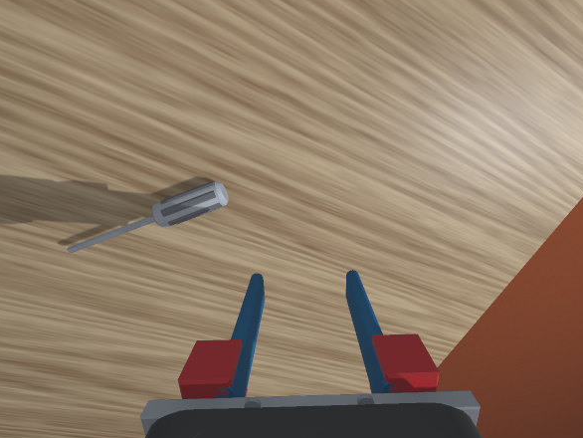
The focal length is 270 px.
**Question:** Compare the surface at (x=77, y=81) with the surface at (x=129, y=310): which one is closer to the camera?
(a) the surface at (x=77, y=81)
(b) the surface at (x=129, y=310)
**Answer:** a

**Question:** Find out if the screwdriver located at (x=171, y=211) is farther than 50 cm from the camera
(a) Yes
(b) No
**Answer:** b

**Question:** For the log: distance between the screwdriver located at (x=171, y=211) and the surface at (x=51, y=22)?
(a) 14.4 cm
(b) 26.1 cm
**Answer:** a

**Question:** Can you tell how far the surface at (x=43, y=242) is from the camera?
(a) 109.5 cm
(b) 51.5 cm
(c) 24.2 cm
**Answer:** c

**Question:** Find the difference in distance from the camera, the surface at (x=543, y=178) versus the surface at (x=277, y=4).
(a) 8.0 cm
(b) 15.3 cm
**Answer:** a

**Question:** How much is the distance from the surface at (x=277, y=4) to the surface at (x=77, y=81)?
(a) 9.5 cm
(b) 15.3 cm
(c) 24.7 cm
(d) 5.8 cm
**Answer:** b

